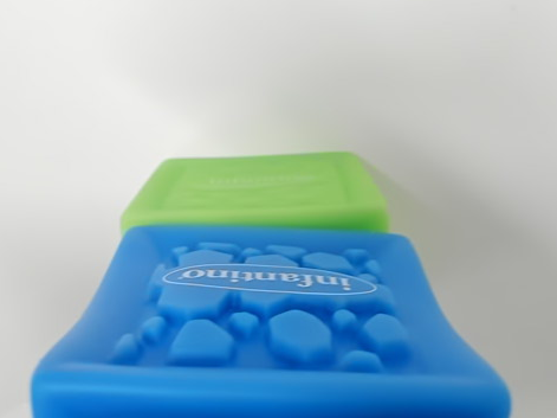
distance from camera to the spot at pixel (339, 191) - 0.134 m
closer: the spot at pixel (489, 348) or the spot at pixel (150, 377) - the spot at pixel (150, 377)
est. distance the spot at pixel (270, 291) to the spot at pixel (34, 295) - 0.126 m
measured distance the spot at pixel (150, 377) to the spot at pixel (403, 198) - 0.123 m
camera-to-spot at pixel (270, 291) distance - 0.083 m
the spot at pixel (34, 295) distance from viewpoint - 0.184 m
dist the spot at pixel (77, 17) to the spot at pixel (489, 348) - 0.156 m
